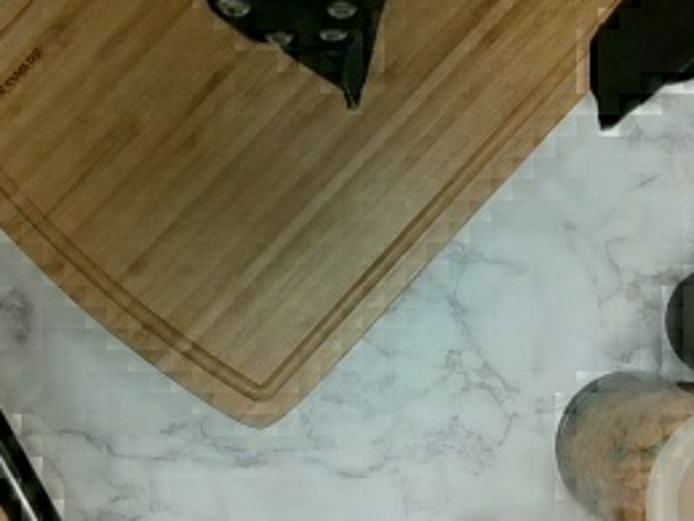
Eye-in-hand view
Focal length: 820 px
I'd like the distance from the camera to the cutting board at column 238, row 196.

~48.7 centimeters

